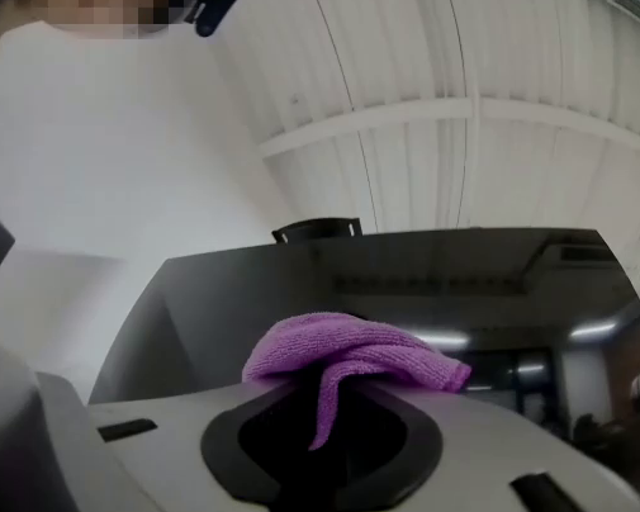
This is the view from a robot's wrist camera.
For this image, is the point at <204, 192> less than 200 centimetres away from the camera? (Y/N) Y.
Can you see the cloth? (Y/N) Y.
